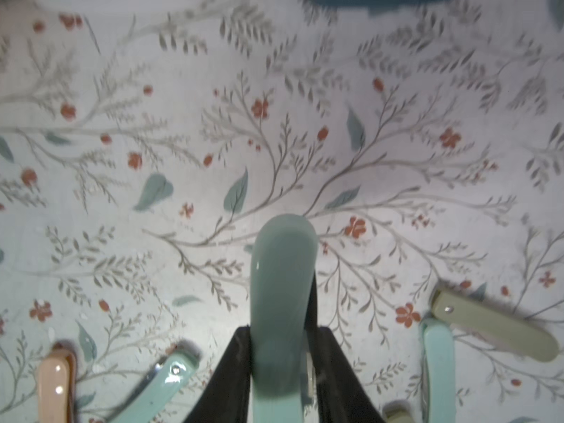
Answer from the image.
Q1. How far away from the viewer does the point at (41, 140) sit? Reply in plain English.
A1. About 17.1 cm.

Q2. What's the camera depth reading for the point at (416, 53)? Reply in plain English.
A2. 16.6 cm, roughly.

Q3. Need depth of the point at (6, 348) from the camera. Reply in plain English.
A3. 18.6 cm.

Q4. Is the point at (194, 363) farther from the camera than the point at (259, 350), or is it the other way around? Reply in plain English.
A4. The farther one is the point at (194, 363).

Q5. How far from the camera would you say the point at (21, 262) is? Reply in plain English.
A5. Its depth is about 17.9 cm.

Q6. How far is the point at (57, 268) from where the picture was taken? Reply in plain English.
A6. Roughly 18.0 cm.

